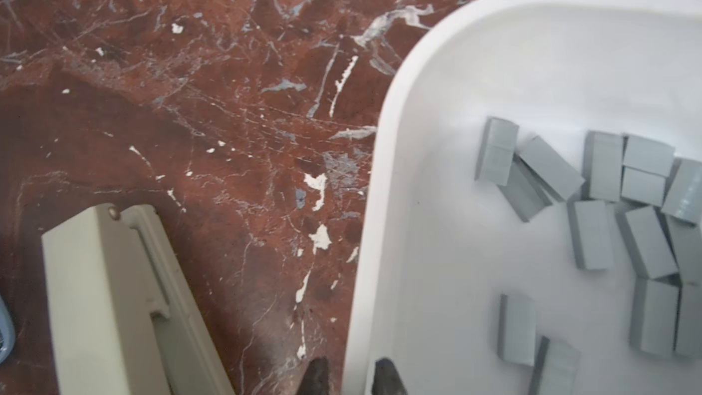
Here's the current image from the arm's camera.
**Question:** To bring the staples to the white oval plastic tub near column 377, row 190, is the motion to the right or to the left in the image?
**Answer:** left

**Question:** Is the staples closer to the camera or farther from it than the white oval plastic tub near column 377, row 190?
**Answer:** farther

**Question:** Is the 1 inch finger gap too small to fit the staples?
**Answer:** No

